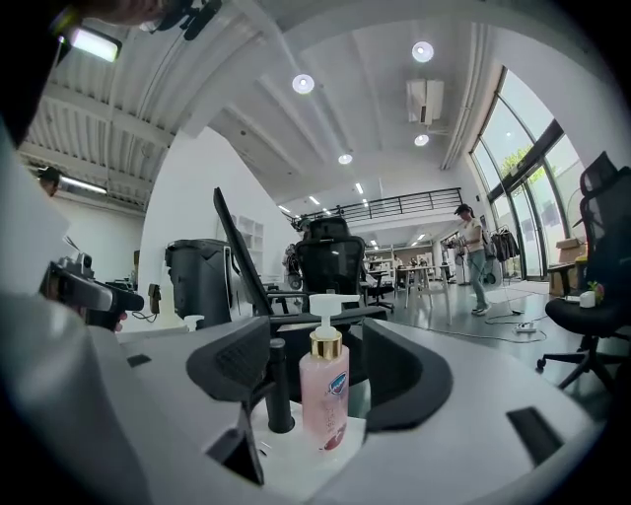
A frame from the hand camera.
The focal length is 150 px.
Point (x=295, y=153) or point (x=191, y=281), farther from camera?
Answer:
Point (x=295, y=153)
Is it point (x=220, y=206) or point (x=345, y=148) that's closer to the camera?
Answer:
Point (x=220, y=206)
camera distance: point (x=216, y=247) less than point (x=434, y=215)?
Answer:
Yes
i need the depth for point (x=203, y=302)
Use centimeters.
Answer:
Approximately 98.0cm
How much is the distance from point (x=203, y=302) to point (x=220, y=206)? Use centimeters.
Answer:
Approximately 108.8cm
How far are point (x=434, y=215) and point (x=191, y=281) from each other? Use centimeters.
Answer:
Approximately 645.7cm
